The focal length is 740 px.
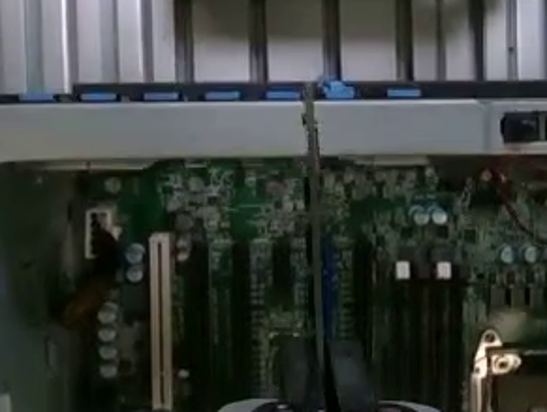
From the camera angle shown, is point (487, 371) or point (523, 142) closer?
point (523, 142)

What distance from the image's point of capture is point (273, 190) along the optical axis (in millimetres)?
381

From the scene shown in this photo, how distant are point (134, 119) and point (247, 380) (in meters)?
0.206

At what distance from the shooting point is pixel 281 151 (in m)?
0.228

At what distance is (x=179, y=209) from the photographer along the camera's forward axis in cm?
38.1

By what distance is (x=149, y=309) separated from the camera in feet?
1.247

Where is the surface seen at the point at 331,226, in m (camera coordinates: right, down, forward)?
(0.030, 0.010, 0.387)

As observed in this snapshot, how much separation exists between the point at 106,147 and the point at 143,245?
16.1 cm

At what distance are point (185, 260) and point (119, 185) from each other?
0.051 meters

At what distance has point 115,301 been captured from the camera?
0.383 m

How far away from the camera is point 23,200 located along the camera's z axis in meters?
0.280

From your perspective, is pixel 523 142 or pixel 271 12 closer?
pixel 523 142

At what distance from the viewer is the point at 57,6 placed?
0.382 m

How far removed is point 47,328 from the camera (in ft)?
1.065

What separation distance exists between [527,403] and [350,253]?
0.124m

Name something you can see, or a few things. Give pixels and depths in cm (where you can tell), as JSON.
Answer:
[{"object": "ram", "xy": [312, 222]}, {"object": "motherboard", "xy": [414, 258], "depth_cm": 38.8}]

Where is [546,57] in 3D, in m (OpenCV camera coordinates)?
(0.151, -0.083, 0.407)
